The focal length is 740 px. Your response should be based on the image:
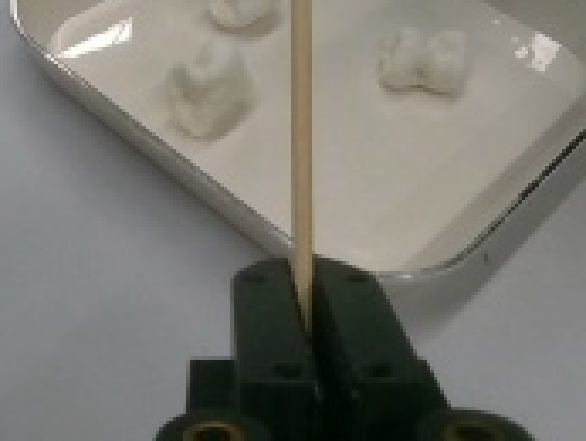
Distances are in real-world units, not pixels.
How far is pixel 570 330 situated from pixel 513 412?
0.030m

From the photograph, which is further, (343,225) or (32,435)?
(343,225)

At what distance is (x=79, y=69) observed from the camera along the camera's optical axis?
21.7cm

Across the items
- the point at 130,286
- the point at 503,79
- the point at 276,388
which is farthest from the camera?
the point at 503,79

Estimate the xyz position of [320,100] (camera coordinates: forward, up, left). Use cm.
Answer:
(22.3, 3.5, -0.7)

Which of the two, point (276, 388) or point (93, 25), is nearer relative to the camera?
point (276, 388)

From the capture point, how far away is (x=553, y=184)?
218mm

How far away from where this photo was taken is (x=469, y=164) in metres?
0.215

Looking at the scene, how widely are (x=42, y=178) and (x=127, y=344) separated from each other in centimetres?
5.6

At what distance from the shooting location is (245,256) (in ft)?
0.602

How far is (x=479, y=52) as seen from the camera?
0.249 m

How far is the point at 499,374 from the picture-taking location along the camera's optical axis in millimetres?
174

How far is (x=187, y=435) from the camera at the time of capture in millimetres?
68

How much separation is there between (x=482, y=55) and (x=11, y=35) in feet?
0.490

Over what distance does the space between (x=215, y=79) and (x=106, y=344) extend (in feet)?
0.248

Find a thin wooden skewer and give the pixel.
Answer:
[299, 76]

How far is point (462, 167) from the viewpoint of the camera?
0.214 m

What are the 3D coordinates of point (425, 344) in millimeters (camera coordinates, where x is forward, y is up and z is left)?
(176, -29, -31)
